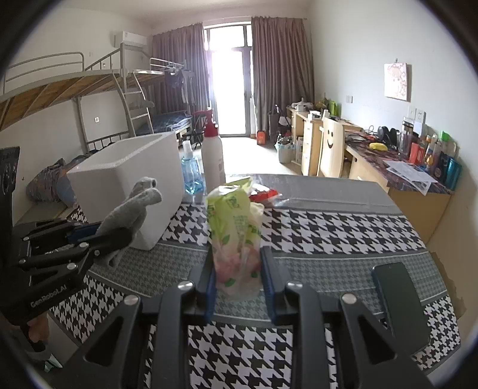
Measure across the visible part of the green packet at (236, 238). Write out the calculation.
Real size ~ 3.0 cm
Endpoints: (211, 242), (261, 235)
Apparent size = sqrt((261 - 211)**2 + (242 - 235)**2) = 50 px
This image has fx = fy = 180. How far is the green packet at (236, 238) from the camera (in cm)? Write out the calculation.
Distance = focal length * real size / apparent size = 180 * 3.0 / 50 = 10.8 cm
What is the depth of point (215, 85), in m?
3.200
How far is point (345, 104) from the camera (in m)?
1.709
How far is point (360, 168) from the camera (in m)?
0.708
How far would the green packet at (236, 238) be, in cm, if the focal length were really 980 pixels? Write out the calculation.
Distance = focal length * real size / apparent size = 980 * 3.0 / 50 = 58.8 cm
